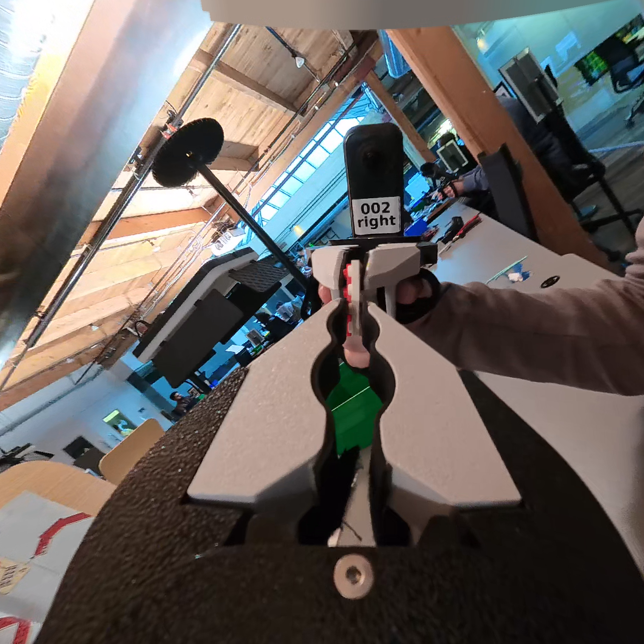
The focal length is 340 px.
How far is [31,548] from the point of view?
386 millimetres

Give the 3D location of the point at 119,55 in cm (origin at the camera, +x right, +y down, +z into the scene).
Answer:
(-106.9, -143.4, 204.8)

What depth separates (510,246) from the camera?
0.978 metres

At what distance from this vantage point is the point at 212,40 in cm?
355.3

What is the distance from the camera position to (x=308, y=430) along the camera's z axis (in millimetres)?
77

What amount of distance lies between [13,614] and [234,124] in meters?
5.863

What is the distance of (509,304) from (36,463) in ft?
2.146

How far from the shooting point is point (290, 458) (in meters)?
0.070

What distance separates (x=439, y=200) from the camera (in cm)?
286.2

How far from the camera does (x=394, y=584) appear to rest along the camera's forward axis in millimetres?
46

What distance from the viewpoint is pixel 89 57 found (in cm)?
209.5

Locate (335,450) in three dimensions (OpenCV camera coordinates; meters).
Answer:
(0.032, 0.241, 0.623)

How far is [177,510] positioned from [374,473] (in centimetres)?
4.0

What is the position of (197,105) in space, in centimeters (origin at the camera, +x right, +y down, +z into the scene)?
(-138.9, -249.7, 428.7)

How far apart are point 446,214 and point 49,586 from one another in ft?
8.282

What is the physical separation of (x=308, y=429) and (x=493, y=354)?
25.9 centimetres

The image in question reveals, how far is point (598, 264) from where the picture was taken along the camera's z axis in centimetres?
164.8

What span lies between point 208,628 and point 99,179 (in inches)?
112.52
